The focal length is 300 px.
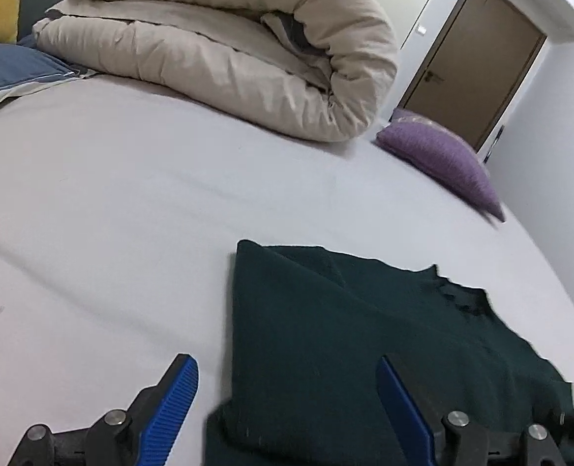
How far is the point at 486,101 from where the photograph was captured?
2.242 metres

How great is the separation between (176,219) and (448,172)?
27.94 inches

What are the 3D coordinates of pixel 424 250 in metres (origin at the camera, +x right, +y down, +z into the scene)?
(0.191, 0.020, 0.390)

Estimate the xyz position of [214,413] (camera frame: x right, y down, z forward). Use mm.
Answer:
(-38, 93, 135)

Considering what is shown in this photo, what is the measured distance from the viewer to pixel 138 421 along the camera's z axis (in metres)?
0.063

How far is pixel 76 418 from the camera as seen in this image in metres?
0.103

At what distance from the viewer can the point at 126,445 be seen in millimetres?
55

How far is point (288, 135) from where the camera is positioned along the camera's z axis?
51.3cm

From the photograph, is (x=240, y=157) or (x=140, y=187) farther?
(x=240, y=157)

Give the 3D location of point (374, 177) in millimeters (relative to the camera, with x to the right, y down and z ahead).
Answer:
(157, -104, 530)

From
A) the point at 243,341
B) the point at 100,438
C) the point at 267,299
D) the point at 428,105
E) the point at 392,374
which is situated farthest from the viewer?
the point at 428,105

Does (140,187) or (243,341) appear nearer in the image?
(243,341)

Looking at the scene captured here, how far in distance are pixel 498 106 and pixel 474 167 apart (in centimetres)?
242.9

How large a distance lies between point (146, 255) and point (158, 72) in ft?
1.451

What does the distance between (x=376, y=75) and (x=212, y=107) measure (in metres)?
0.287

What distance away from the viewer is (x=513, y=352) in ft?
0.917

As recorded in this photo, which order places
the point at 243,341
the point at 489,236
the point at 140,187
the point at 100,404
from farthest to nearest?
1. the point at 489,236
2. the point at 140,187
3. the point at 243,341
4. the point at 100,404

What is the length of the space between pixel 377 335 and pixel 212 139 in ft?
1.067

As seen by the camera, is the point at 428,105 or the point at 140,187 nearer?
the point at 140,187

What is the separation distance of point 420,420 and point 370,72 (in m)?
0.484

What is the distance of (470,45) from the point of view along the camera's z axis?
197.8cm

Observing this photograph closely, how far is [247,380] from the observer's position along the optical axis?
0.497 ft

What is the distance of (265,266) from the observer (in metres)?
0.231
